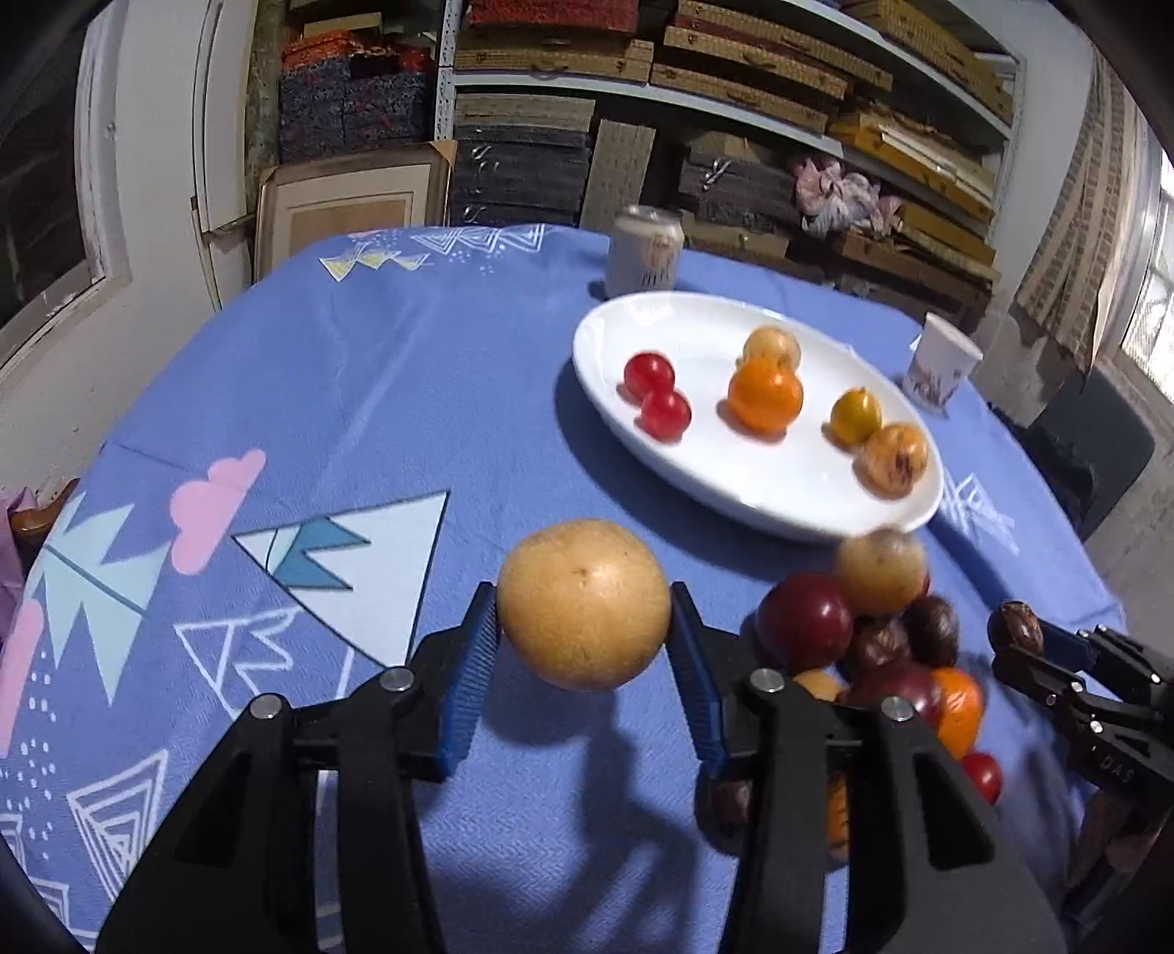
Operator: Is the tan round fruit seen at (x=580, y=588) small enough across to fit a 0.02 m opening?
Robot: no
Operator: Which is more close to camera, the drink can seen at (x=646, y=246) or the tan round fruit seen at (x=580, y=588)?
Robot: the tan round fruit
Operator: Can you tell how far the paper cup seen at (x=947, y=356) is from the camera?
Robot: around 0.307 m
